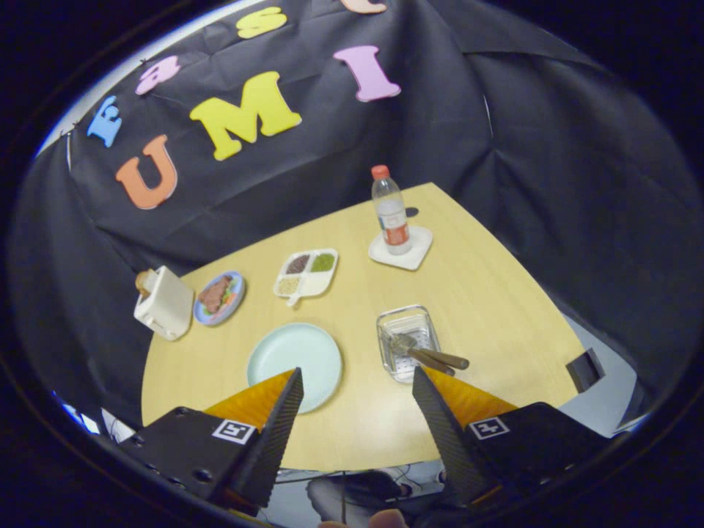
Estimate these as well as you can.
[request] Work out how far the pale green plate is from the camera's viewpoint.
[reply] Roughly 16.1 in.
[request] Locate the white toaster and estimate the distance from the camera (inches).
[reply] (x=164, y=303), 19.7 in
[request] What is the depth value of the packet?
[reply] No packet in view, so I can't say.
[request] What distance separates the wooden table at (x=488, y=308) from the camera?
[reply] I'd say 14.5 in.
